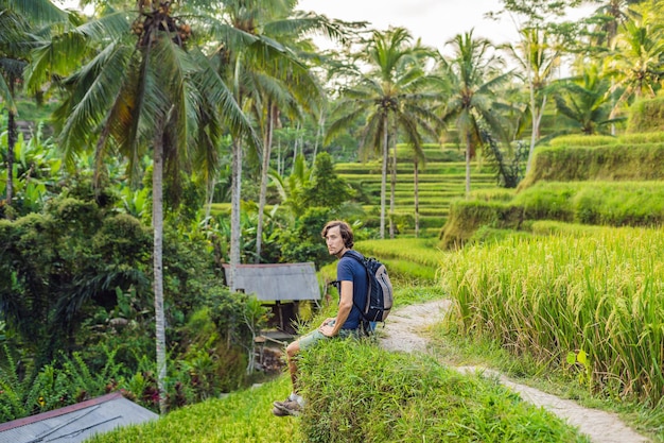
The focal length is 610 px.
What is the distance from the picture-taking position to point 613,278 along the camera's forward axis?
4535 mm

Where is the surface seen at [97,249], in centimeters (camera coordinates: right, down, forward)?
(-450, 53, 1159)

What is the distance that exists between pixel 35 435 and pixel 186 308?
564 cm

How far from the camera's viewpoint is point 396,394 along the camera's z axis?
3.93 metres

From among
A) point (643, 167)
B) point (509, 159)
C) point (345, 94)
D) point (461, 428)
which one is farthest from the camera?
point (509, 159)

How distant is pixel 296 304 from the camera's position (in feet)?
55.5

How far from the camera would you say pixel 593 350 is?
414cm

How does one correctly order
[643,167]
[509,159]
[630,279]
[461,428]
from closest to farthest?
[461,428]
[630,279]
[643,167]
[509,159]

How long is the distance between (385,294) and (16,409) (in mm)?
7757

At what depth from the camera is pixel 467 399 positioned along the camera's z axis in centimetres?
355

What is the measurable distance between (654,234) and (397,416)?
18.3ft

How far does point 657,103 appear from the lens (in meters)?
16.5

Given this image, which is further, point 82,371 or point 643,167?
point 643,167

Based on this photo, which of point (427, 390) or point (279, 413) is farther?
point (279, 413)

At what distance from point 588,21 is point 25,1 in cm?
2367

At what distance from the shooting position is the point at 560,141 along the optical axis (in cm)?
1750

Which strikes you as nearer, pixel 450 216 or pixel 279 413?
pixel 279 413

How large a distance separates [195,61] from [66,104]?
235cm

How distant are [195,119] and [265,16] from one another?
6.45 metres

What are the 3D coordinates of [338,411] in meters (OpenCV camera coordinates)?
(0.05, 1.34, 4.27)

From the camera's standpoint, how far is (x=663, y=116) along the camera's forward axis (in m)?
16.4

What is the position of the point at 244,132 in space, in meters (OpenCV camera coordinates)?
(-1.54, -1.57, 10.68)

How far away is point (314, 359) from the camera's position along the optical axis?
467 cm
